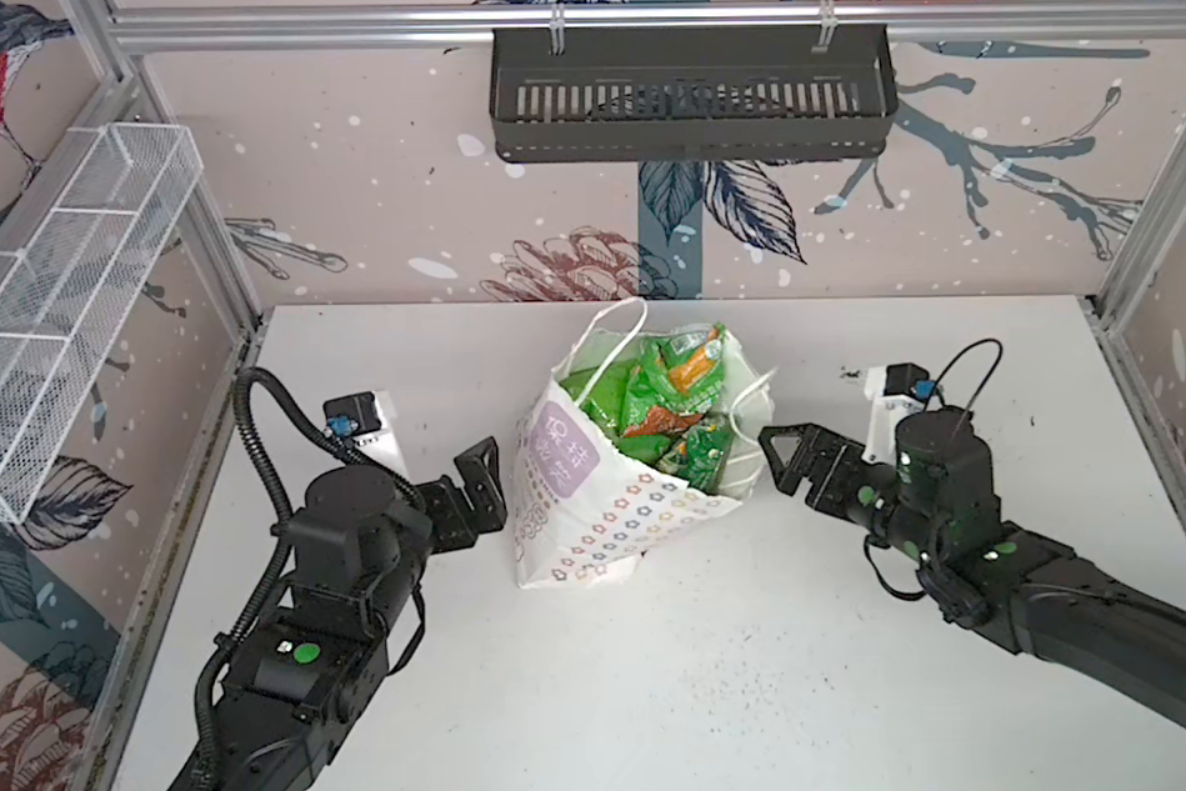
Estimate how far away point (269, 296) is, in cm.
124.9
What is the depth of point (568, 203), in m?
1.143
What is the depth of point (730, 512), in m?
0.815
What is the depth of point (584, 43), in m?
0.938
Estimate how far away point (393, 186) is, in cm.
112.0
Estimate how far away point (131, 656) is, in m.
0.974
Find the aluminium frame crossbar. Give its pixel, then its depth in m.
(143, 24), 0.935 m
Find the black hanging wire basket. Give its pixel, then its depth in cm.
(620, 95), 107.6 cm
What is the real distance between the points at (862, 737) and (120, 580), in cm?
80.0
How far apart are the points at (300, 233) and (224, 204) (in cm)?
9.4
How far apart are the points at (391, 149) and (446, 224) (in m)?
0.123
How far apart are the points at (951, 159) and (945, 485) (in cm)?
58.6
